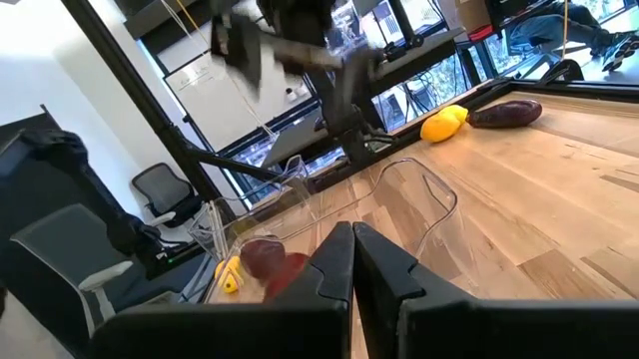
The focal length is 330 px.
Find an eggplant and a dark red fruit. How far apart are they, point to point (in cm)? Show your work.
Eggplant: at (513, 114), depth: about 54.4 cm
Dark red fruit: at (263, 254), depth: about 52.1 cm
Difference in the image plane: about 47.8 cm
Depth difference = 54.4 - 52.1 = 2.3 cm
Total distance = sqrt(difference in the image plane^2 + depth difference^2) = sqrt(47.8^2 + 2.3^2) = 47.9 cm
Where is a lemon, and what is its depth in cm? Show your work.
Position in the image: (440, 126)
Edge pixels: (422, 136), (456, 118)
Apparent size = sqrt((456 - 422)^2 + (136 - 118)^2) = 38 px
Actual size: about 7.5 cm
Distance from the camera = focal length * actual size / apparent size = 330 * 7.5 / 38 = 65.1 cm
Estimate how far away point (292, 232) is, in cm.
64.9
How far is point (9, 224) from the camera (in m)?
1.63
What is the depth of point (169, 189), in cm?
351.5
